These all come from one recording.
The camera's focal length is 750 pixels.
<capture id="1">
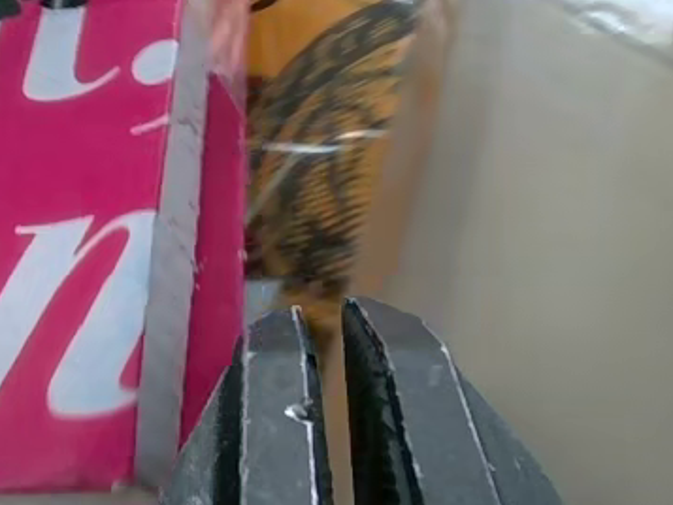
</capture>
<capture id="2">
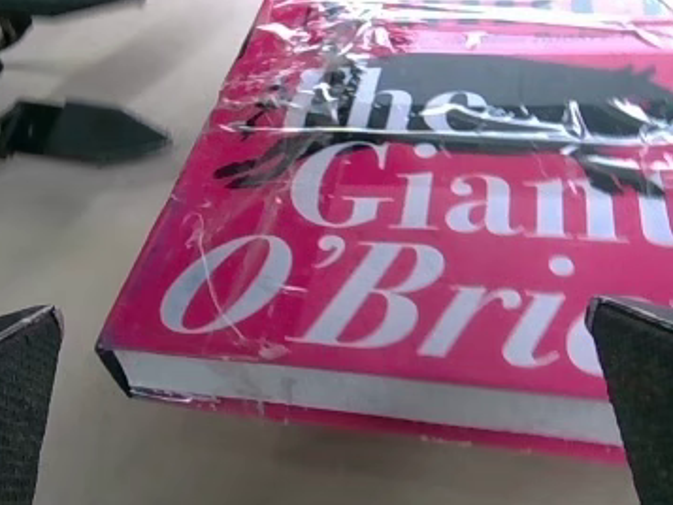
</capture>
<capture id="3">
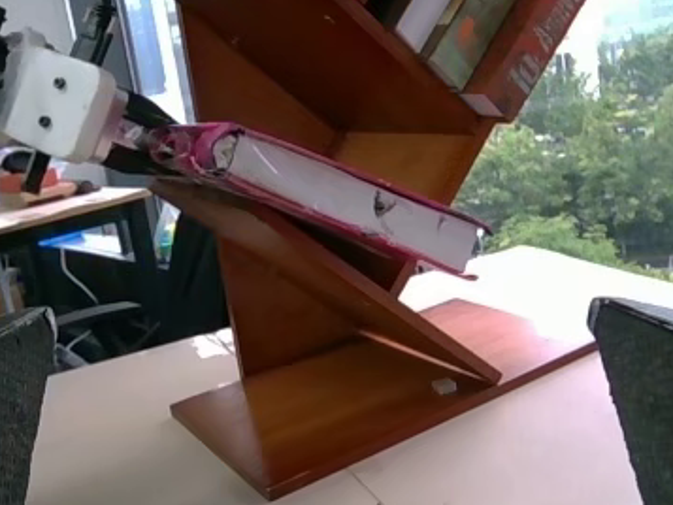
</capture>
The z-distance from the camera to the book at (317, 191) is 38.8 cm.
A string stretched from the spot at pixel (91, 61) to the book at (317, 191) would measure 14.1 cm.
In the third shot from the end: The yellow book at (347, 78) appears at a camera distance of 12.8 cm.
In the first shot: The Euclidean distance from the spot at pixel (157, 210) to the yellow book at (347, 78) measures 4.8 cm.
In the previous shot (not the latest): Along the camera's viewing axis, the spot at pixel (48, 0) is 24.1 cm out.
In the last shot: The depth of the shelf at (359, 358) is 61.0 cm.
